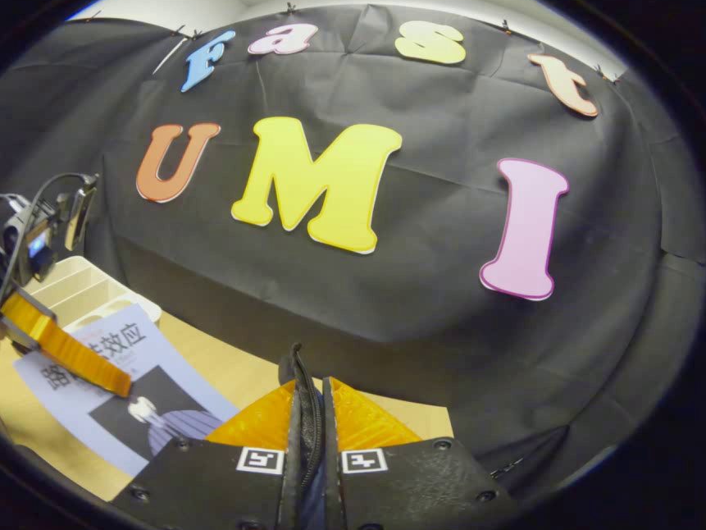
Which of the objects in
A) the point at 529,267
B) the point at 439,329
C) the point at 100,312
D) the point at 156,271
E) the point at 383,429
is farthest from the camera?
the point at 156,271

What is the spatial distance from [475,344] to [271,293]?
45.3 centimetres

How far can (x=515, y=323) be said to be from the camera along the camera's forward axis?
0.463 meters

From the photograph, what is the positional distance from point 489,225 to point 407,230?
160mm

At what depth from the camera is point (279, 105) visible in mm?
557

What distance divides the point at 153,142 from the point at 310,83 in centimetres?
56.7

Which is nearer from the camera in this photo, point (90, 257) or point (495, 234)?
point (495, 234)

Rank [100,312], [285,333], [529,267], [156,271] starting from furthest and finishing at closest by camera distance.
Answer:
[156,271], [285,333], [529,267], [100,312]

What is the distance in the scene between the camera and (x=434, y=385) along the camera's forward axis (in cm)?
54.5

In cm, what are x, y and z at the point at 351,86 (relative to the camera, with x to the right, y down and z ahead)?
(1.9, -49.4, 52.4)

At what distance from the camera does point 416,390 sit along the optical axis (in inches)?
22.07

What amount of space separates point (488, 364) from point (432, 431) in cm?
21.0

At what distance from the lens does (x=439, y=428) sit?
49.1 cm

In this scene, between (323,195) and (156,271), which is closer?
(323,195)

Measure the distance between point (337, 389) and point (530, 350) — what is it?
1.779 ft

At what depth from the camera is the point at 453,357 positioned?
1.680ft

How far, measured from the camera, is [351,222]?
0.531 metres

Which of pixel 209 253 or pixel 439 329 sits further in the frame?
pixel 209 253

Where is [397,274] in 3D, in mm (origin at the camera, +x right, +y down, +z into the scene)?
(85, 19, 510)

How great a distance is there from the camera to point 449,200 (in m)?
0.486

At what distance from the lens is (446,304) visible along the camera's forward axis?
49.0cm

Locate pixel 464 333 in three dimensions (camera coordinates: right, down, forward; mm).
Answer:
(228, 148, 492)

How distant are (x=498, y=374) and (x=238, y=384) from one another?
576 mm
